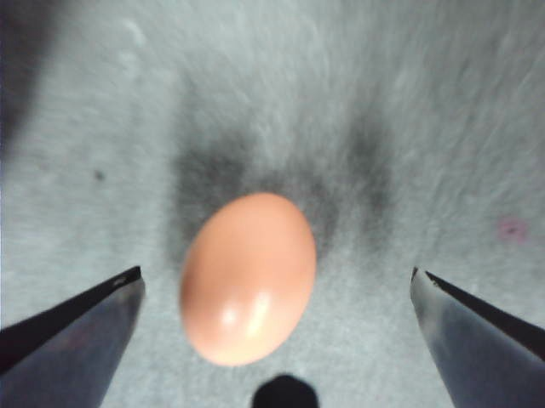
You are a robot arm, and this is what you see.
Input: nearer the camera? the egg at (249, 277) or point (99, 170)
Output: That's the egg at (249, 277).
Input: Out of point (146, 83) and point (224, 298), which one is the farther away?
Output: I think point (146, 83).
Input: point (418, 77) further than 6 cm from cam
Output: Yes
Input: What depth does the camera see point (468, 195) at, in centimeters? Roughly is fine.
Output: I'd say 15 cm.
